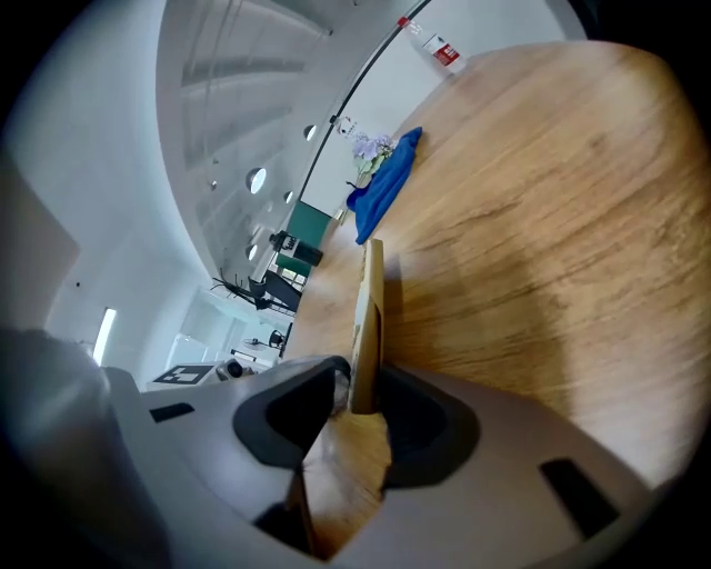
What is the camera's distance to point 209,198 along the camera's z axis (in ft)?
9.14

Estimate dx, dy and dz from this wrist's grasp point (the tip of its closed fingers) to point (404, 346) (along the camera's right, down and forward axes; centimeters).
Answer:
(4.6, 0.1, 2.4)

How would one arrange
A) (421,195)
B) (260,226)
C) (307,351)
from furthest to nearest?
(260,226) → (307,351) → (421,195)

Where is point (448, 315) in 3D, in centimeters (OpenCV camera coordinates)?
(6.3, 2.4, 10.7)

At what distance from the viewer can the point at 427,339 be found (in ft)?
0.38

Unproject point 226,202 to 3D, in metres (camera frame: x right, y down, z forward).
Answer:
(-3.432, -2.034, 3.526)

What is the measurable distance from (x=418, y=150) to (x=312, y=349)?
441 mm

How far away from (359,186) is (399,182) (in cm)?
40.2

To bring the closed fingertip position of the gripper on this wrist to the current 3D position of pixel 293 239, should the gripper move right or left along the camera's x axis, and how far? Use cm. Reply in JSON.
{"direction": "left", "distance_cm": 22.6}

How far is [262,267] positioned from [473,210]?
663.8cm

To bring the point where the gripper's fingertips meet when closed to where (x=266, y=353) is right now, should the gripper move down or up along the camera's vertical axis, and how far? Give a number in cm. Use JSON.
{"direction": "down", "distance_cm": 210.3}

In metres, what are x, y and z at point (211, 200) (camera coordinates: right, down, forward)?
(-3.309, -1.817, 2.907)

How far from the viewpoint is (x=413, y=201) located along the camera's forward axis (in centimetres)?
20.7

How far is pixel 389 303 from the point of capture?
17.1 centimetres

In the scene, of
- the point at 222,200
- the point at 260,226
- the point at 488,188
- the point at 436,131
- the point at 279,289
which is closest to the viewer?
the point at 488,188

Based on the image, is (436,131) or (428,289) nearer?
(428,289)

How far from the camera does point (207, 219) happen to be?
10.032ft

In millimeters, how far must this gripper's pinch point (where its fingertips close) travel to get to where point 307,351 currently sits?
285

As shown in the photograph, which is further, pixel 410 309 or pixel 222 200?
pixel 222 200

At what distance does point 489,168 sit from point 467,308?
0.422 feet

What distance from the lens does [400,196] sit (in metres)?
0.25

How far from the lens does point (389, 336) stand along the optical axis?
151 mm

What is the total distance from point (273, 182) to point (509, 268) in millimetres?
6934

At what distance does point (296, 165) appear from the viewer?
5.14 meters

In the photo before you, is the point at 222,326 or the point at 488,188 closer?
the point at 488,188

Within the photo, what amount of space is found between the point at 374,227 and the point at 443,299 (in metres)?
0.21

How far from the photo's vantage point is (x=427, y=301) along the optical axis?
129mm
